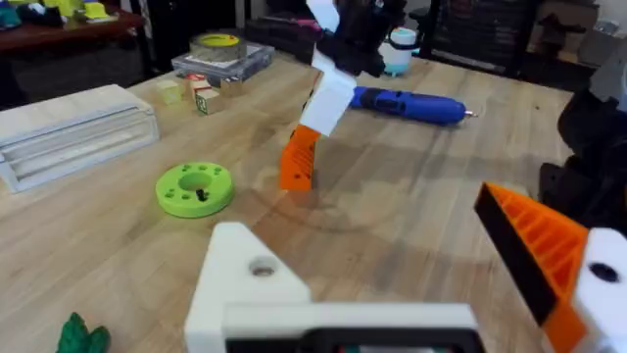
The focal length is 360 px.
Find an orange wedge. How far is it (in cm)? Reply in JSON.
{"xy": [298, 159], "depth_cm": 43.0}
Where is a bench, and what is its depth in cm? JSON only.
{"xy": [421, 195], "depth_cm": 46.4}
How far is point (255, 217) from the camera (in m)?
0.410
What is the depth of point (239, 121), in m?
0.589
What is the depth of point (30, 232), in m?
0.368
